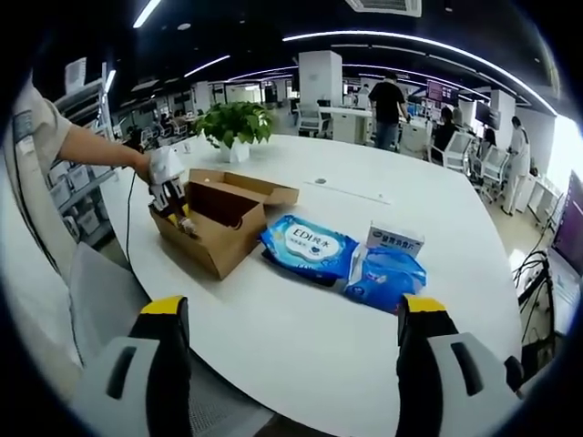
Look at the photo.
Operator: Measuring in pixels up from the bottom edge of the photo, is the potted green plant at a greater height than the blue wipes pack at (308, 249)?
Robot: yes
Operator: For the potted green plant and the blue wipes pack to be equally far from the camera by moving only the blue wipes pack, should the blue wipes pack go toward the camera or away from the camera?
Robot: away from the camera
